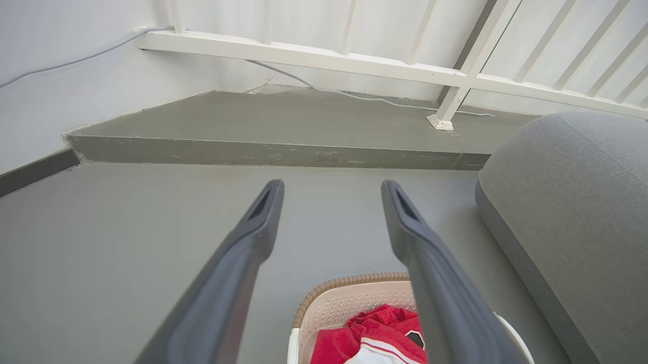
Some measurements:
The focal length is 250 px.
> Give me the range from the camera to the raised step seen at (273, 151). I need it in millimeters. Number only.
602
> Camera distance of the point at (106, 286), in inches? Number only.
14.8
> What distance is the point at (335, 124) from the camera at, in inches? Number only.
27.5
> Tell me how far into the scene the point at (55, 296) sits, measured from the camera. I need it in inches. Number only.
13.7
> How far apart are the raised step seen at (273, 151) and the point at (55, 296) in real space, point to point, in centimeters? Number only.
45.6
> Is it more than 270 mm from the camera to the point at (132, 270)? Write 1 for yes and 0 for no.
1
